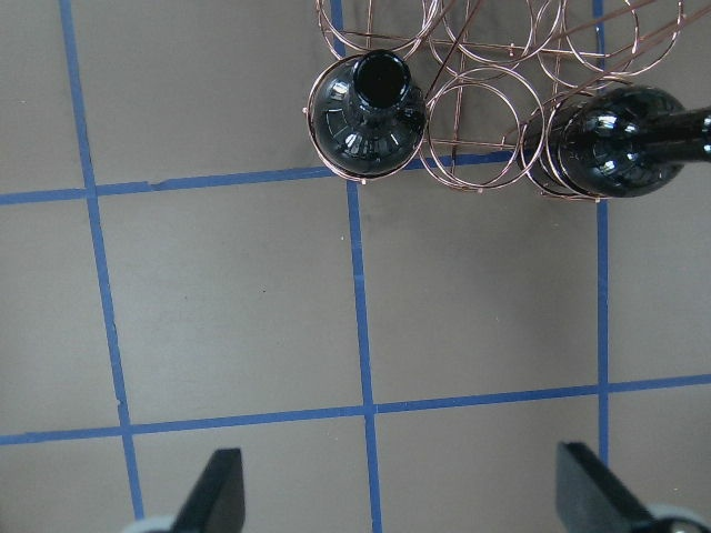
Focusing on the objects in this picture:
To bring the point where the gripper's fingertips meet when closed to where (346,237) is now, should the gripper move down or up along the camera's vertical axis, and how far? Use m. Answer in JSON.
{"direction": "up", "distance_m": 0.085}

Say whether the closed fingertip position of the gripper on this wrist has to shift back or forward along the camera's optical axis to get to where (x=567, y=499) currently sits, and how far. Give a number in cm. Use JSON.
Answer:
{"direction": "back", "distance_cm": 2.2}

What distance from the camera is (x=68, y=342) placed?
0.501 metres

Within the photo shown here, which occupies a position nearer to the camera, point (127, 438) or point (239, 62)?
point (239, 62)

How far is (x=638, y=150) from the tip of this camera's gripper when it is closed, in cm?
24.6

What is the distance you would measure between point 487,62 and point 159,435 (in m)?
0.462

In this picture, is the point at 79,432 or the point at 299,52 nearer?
the point at 299,52

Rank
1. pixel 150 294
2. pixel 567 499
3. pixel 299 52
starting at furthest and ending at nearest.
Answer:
pixel 150 294
pixel 299 52
pixel 567 499

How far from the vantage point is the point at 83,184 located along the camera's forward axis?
479 mm

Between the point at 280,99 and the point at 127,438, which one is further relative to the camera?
the point at 127,438

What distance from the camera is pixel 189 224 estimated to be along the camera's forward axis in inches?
19.17

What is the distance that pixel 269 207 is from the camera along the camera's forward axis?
19.14 inches

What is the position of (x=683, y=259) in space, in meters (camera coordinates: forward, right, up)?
(0.503, 0.316, 0.004)

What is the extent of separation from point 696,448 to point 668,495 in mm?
59

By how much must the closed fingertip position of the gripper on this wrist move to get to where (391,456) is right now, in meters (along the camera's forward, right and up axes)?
(0.367, 0.019, -0.139)

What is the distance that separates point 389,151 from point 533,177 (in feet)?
0.600

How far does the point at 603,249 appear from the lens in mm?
499

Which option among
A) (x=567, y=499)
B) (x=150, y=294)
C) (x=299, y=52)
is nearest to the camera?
(x=567, y=499)

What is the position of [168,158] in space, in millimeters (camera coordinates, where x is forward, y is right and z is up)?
(477, -180, 98)

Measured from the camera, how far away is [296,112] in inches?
18.67

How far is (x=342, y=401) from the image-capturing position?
0.517 m

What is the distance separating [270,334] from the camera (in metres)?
0.505

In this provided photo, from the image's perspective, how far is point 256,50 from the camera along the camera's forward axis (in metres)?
0.465

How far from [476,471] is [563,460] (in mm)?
429

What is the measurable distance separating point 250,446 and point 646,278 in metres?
0.429

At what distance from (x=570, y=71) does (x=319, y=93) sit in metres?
0.275

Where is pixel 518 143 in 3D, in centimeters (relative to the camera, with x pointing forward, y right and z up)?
(43.7, 13.3, 10.2)
